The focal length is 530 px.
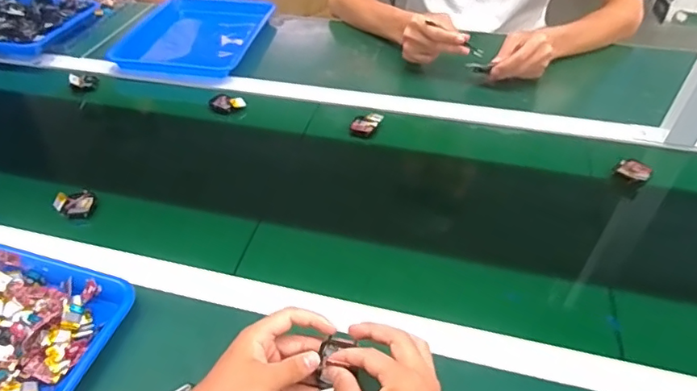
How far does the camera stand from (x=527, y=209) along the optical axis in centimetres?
105.2

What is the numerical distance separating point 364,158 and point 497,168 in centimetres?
32.6

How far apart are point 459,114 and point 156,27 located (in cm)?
63.9

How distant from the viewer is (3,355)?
45.7 centimetres

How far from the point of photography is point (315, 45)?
104.3 cm

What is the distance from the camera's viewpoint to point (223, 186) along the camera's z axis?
1.342 m

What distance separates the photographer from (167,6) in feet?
3.595

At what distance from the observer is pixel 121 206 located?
66.9cm

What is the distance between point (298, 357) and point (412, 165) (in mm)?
772

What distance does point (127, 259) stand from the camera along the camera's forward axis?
588mm

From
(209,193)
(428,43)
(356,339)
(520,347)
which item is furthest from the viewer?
(209,193)

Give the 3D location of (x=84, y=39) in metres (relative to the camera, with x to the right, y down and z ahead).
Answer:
(-0.523, -0.306, 1.001)

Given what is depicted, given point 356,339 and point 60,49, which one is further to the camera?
point 60,49

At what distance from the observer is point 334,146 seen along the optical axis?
4.210ft

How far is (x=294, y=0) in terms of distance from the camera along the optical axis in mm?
2507

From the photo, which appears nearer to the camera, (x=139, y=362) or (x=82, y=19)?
(x=139, y=362)

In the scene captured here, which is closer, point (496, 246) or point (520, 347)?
point (520, 347)

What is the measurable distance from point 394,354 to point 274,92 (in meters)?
0.557

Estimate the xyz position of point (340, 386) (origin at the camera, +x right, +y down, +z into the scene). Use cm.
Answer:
(-0.8, 15.7, 42.2)

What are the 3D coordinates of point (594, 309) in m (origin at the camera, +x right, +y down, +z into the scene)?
(0.255, 0.123, 0.586)

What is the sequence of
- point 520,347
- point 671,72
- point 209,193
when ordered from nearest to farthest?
1. point 520,347
2. point 671,72
3. point 209,193

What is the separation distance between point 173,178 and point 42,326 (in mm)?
872

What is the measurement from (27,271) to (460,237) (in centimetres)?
83.6
